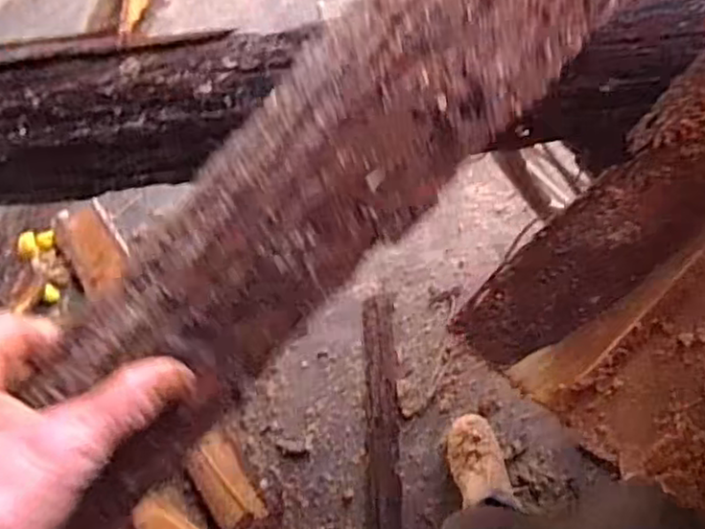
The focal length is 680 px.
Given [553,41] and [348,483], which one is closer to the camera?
[553,41]

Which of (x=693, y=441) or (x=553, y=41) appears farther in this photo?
(x=693, y=441)

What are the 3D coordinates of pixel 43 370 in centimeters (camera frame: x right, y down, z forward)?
(-13.8, 4.9, 32.7)

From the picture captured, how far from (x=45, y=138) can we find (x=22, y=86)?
3.3 centimetres

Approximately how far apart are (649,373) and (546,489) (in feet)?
3.006

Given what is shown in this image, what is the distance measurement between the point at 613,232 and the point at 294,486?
1.060m

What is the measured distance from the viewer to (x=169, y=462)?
1.089ft

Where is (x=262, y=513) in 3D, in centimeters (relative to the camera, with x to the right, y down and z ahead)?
(-17.4, 48.7, 132.1)

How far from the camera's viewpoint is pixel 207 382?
0.328 meters

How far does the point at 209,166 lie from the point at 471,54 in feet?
0.446

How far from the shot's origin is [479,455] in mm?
1211

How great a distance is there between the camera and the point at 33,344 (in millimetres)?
326

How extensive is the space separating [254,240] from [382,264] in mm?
997

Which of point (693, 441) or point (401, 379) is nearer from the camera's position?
point (693, 441)

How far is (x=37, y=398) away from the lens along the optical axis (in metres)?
0.327

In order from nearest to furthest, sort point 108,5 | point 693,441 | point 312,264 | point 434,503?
point 312,264 → point 693,441 → point 434,503 → point 108,5

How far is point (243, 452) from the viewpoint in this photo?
4.394 ft

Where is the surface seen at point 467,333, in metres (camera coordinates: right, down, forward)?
(0.071, 0.043, 0.410)

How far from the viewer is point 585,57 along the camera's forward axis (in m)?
0.424

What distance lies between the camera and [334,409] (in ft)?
4.358

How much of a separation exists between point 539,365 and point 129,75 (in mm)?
301

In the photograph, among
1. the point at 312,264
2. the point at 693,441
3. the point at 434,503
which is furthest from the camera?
the point at 434,503

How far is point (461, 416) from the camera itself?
123.2cm
